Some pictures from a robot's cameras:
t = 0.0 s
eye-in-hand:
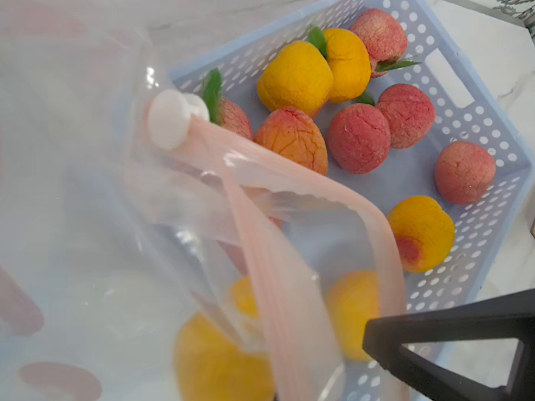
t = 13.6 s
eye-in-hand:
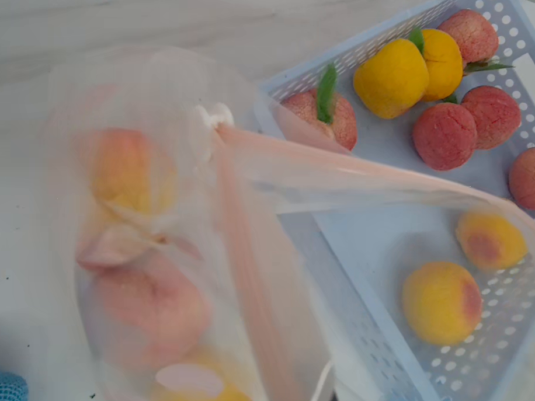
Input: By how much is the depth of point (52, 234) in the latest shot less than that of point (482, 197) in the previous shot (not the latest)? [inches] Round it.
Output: 6 inches
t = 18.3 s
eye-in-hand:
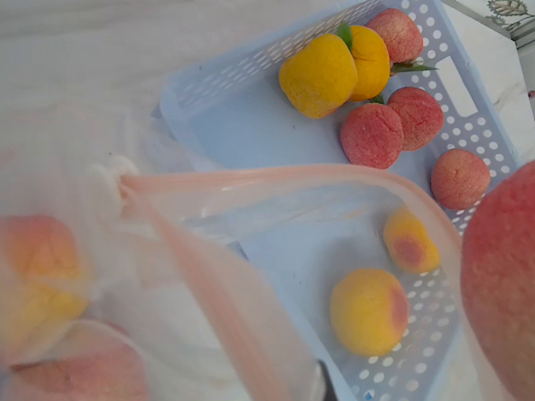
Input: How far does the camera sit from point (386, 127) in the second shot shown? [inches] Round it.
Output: 14 inches
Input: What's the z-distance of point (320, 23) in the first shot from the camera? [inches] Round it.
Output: 13 inches
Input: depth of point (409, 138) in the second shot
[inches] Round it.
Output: 15 inches
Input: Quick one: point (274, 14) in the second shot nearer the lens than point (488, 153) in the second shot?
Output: Yep
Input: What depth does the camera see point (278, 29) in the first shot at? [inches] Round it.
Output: 11 inches
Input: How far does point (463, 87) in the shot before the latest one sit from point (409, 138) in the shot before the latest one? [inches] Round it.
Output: 4 inches
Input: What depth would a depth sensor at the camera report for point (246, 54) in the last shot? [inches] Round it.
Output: 9 inches
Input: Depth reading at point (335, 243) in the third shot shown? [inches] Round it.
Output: 13 inches
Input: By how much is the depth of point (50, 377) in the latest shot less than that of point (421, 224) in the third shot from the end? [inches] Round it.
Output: 5 inches
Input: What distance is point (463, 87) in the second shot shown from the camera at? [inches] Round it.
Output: 16 inches
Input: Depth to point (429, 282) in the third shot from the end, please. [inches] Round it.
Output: 13 inches
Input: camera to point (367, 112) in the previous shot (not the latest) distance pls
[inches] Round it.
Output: 14 inches
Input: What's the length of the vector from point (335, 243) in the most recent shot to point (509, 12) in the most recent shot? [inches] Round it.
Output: 25 inches
